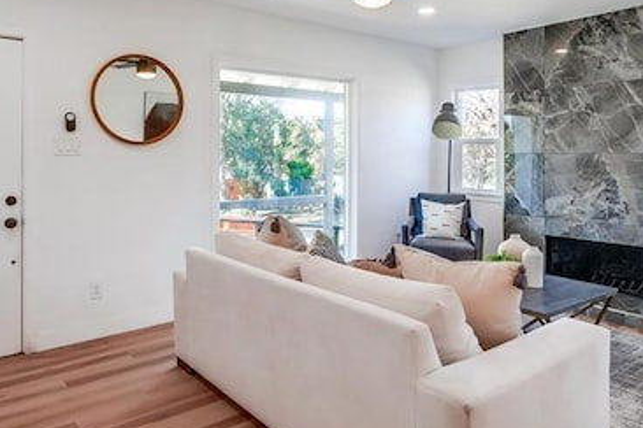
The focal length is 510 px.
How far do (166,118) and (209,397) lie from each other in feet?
6.79

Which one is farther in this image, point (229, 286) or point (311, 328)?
point (229, 286)

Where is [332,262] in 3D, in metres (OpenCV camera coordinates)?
(0.06, 0.22, 2.46)

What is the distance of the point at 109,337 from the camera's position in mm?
3811

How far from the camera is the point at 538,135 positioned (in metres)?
4.89

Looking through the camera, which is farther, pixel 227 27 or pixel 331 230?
pixel 331 230

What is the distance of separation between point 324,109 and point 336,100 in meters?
0.18

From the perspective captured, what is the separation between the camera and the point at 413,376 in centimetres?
172

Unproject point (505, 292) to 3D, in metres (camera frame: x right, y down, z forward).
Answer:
(0.71, 0.29, 2.00)

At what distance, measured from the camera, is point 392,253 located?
2.47 metres

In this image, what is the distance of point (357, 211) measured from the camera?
207 inches

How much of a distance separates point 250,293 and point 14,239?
1909 millimetres

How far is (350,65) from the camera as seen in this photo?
4998 millimetres

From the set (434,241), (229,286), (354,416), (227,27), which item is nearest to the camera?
(354,416)

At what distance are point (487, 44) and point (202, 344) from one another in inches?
168

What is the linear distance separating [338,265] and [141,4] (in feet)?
8.82

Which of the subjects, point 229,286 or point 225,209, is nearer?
point 229,286

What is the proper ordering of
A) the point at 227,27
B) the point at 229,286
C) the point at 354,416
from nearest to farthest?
the point at 354,416 → the point at 229,286 → the point at 227,27

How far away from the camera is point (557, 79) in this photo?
468cm

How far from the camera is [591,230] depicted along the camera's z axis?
4619 millimetres

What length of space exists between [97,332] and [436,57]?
446 cm

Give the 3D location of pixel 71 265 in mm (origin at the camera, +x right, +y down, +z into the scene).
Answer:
(-1723, 339, 3652)

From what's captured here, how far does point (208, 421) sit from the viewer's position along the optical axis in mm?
2674
